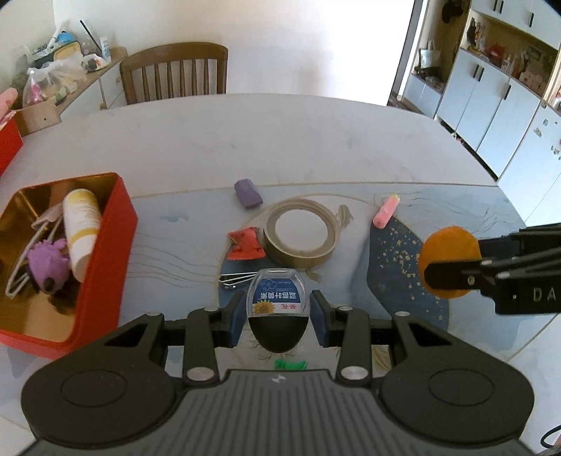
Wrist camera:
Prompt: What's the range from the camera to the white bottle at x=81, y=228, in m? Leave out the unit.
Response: 0.195

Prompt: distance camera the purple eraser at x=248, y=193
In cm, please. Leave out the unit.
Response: 29.3

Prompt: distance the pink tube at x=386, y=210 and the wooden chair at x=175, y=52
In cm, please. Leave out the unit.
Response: 100.9

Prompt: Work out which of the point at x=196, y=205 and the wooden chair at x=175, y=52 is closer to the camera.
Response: point at x=196, y=205

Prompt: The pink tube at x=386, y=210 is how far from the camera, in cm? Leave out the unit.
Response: 29.3

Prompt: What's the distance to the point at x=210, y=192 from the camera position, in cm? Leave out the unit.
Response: 30.8

